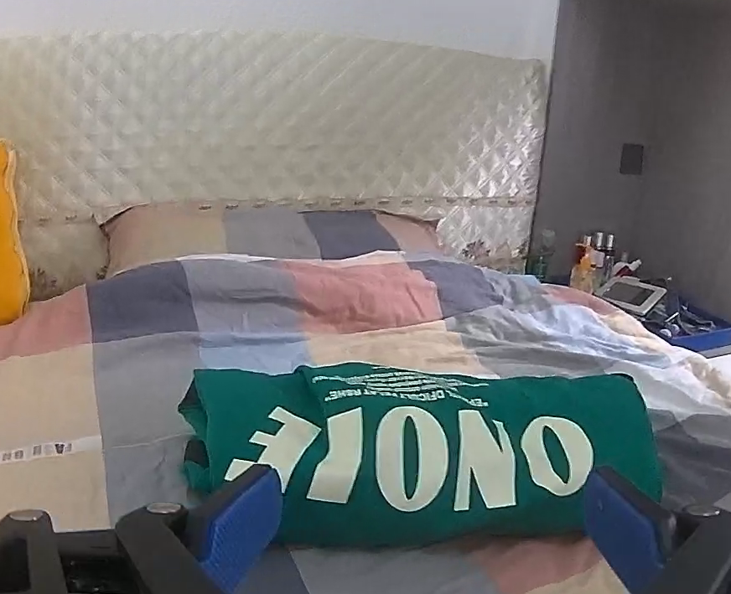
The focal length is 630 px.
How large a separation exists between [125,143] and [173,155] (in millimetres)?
108

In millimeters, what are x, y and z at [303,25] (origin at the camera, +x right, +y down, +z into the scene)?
(-152, -610, 1328)

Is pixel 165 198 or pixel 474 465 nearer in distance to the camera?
pixel 474 465

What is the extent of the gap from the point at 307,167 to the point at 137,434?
0.79m

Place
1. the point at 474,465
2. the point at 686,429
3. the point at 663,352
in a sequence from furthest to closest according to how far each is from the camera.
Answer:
1. the point at 663,352
2. the point at 686,429
3. the point at 474,465

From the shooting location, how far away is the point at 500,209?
153.7cm

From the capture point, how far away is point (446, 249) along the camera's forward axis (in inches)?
59.25

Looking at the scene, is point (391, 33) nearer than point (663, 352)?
No

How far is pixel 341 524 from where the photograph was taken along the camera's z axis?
0.54 metres

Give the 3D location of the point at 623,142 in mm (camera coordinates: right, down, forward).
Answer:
(707, -442, 1623)

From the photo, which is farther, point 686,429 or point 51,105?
point 51,105

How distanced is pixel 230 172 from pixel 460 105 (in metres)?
0.55

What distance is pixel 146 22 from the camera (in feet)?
4.00

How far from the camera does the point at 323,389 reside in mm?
633

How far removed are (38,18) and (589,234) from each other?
4.939 feet

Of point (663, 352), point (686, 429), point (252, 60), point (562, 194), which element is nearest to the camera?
point (686, 429)

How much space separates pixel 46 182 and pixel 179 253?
0.36 m

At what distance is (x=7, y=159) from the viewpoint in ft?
3.57

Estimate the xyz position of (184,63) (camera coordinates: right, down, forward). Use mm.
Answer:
(-387, -488, 1224)

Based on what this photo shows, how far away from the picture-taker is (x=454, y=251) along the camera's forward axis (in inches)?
59.73

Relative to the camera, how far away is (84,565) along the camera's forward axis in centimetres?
8.8

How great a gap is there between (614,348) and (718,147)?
2.497 feet

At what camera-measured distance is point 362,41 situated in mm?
1330
